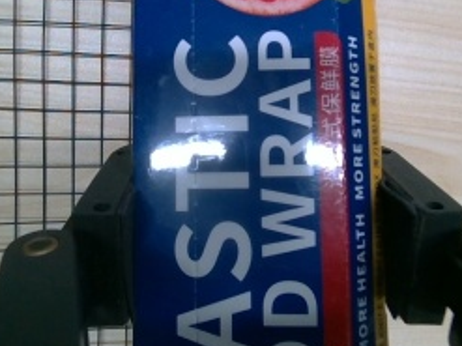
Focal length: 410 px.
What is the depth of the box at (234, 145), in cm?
8.3
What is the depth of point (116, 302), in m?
0.075
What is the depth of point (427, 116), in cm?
21.0
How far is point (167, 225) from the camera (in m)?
0.079
